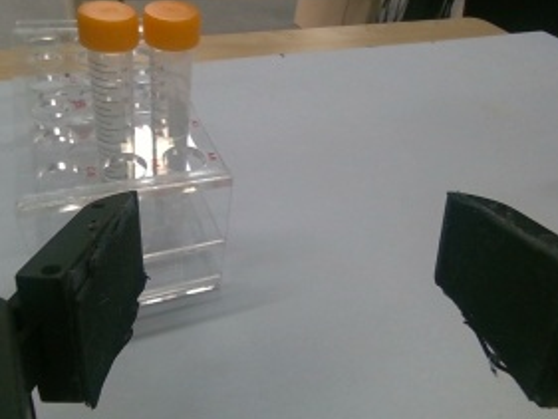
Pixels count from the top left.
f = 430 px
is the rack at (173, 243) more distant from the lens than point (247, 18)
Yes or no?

No

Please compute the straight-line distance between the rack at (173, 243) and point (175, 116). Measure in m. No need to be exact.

Approx. 0.05 meters

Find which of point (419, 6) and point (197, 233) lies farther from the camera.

Point (419, 6)

